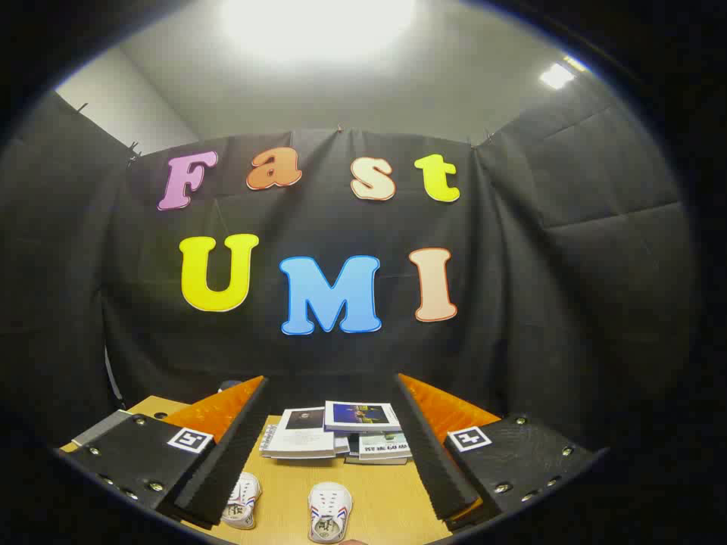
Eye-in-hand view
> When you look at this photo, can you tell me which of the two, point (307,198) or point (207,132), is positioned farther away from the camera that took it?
point (207,132)
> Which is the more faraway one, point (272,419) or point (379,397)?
point (379,397)
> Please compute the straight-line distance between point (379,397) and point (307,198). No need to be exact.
0.95 metres
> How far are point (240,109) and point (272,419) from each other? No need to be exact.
2.75 metres
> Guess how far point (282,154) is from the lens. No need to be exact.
0.99 metres
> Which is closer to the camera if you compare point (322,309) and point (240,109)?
point (322,309)
